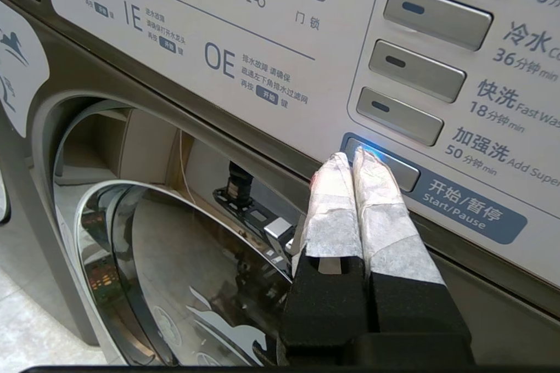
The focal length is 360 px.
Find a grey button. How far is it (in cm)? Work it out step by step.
Pixel: (426, 12)
Edge pixels: (388, 1), (486, 33)
Apparent size = √((486 - 388)² + (33 - 1)²) = 103 px
Physical size ≈ 2.9 cm
Distance from the camera = focal length × physical size / apparent size = 360 × 2.9 / 103 = 10.1 cm
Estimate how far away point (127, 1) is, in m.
0.16
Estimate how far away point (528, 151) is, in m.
0.10
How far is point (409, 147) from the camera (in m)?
0.12
